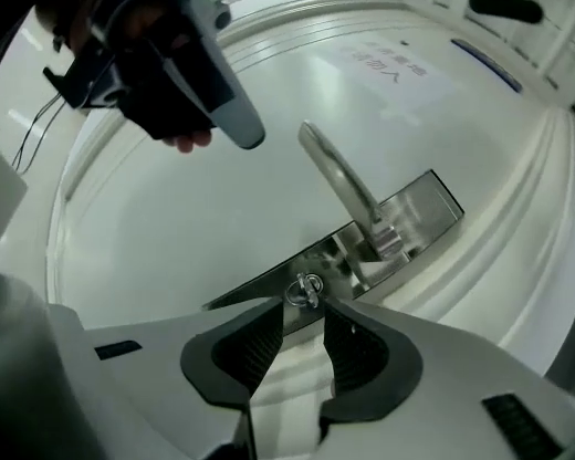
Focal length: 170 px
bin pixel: Not in view.
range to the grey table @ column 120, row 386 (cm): Not in view.
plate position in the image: column 430, row 207
